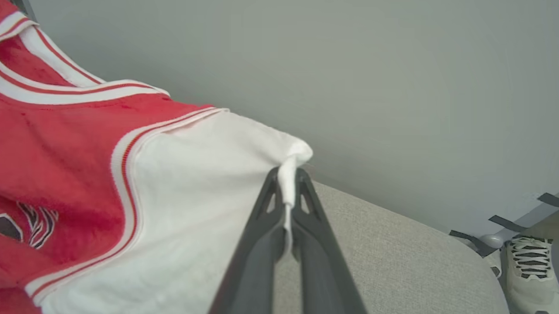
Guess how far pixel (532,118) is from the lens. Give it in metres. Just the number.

0.406

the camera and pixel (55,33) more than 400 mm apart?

yes

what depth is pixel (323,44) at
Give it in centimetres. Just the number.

45.2

